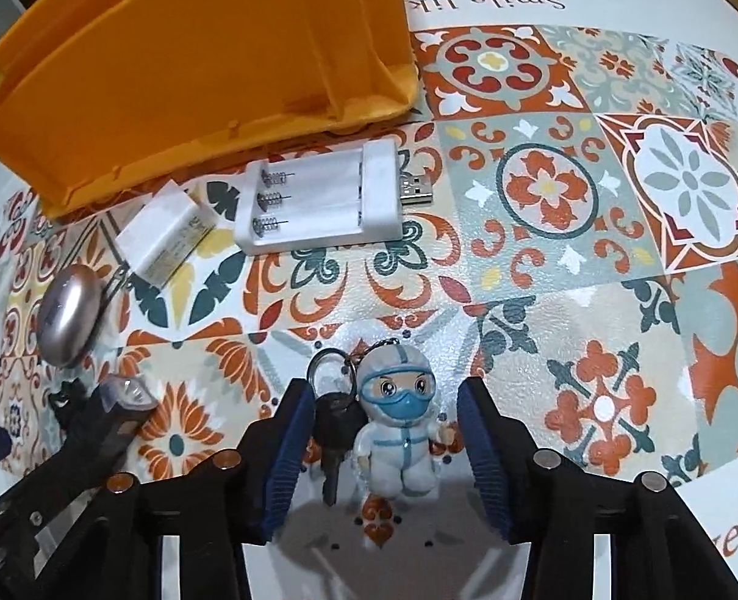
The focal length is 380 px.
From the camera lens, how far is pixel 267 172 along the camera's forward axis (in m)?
0.172

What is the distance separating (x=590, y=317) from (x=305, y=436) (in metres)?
0.117

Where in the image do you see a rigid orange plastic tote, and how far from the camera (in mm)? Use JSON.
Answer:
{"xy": [196, 56], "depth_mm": 131}

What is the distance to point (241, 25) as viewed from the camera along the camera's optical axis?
11.9 cm

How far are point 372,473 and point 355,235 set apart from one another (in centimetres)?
9.4

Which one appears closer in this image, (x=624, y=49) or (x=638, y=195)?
(x=638, y=195)

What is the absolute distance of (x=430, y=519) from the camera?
0.399ft

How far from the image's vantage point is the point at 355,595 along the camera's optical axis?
0.115m

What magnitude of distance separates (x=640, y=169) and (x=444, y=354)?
5.58 inches

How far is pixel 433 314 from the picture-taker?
0.481 feet

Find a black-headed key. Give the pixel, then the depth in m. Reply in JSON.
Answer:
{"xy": [335, 437], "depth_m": 0.135}

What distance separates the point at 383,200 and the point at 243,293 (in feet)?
0.250

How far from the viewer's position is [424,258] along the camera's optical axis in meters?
0.154

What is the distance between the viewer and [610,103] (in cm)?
16.5

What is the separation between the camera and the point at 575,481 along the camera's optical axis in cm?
6.6

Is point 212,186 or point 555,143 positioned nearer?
point 555,143

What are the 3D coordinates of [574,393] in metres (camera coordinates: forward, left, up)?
(0.126, -0.078, -0.036)

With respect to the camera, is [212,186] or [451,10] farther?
[451,10]

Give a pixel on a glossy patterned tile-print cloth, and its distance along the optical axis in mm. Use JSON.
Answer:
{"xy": [684, 190], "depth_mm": 140}

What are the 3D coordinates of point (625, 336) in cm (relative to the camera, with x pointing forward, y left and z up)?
(12.8, -10.4, -1.5)
